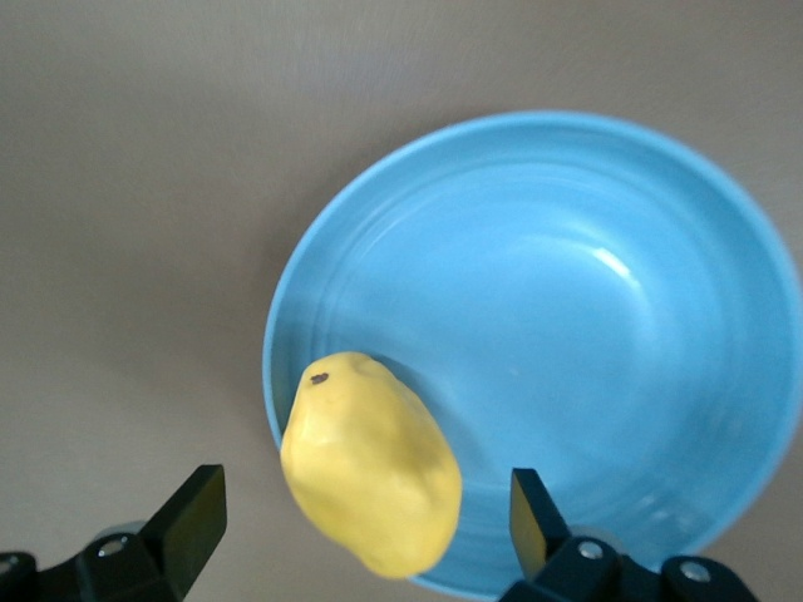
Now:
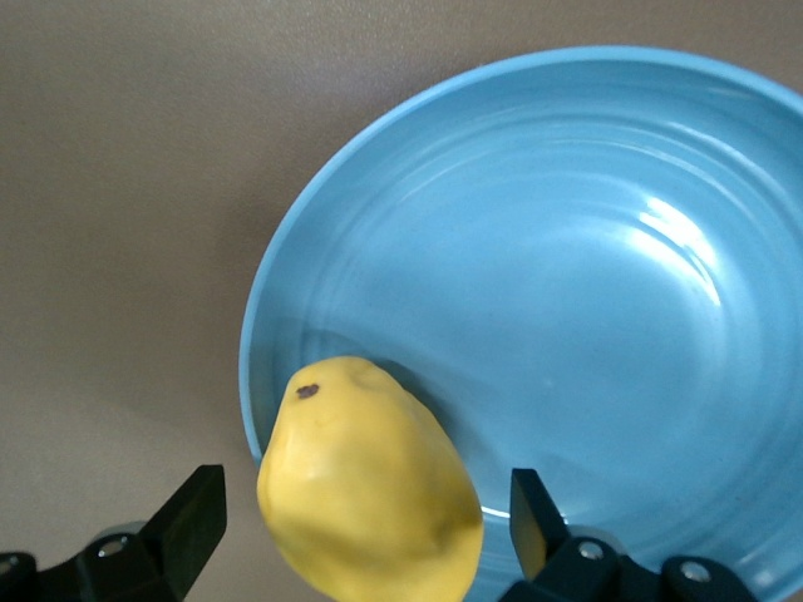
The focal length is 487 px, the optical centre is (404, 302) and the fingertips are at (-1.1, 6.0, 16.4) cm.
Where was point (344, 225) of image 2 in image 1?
[346, 246]
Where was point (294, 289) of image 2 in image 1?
[306, 299]
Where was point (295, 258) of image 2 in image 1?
[308, 274]
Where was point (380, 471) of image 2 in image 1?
[378, 440]
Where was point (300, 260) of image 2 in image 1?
[312, 275]
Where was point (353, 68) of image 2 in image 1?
[351, 123]
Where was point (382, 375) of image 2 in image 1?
[377, 366]
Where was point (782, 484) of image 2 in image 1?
[705, 450]
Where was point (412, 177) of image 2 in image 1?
[399, 207]
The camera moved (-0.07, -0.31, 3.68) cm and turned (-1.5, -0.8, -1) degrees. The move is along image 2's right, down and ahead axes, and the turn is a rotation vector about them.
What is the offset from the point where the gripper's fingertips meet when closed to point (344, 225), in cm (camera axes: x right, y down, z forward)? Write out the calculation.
Match in image 1: (346, 246)
Lens distortion: small
With the camera's turn undone = (346, 246) rotated by (1.5, 0.8, 1) degrees = (354, 232)
Disparity in x = 354 - 344 = 10 px
Pixels from centre = 354 - 404 = -50 px
Depth = (focal length * move right - pixels from centre * move ahead) / disparity = (487 * (-0.07) - (-50) * 3.68) / 10 = (-34.09 - (-184)) / 10 = 149.91 / 10 = 15.0 cm
Right of the camera = (x - centre x) * depth / focal length = (344 - 404) * 15.0 / 487 = -1.8 cm
Down from the camera = (y - centre y) * depth / focal length = (225 - 302) * 15.0 / 487 = -2.4 cm
From the fingertips = (right, down, depth) - fingertips = (-1.8, -2.4, 15.0) - (-1.1, 6.0, 16.4) = (-0.7, -8.4, -1.4) cm
Would the fingertips close on that exact spot? no
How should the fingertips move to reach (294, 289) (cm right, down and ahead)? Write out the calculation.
Match in image 1: (306, 299)
Lens distortion: small
With the camera's turn undone = (306, 299) rotated by (1.5, 0.8, 1) degrees = (313, 285)
Disparity in x = 313 - 294 = 19 px
Pixels from centre = 313 - 404 = -91 px
Depth = (focal length * move right - pixels from centre * move ahead) / disparity = (487 * (-0.07) - (-91) * 3.68) / 19 = (-34.09 - (-334.88)) / 19 = 300.79 / 19 = 15.8 cm
Right of the camera = (x - centre x) * depth / focal length = (294 - 404) * 15.8 / 487 = -3.6 cm
Down from the camera = (y - centre y) * depth / focal length = (289 - 302) * 15.8 / 487 = -0.4 cm
From the fingertips = (right, down, depth) - fingertips = (-3.6, -0.4, 15.8) - (-1.1, 6.0, 16.4) = (-2.5, -6.4, -0.6) cm
Would the fingertips close on that exact spot? no
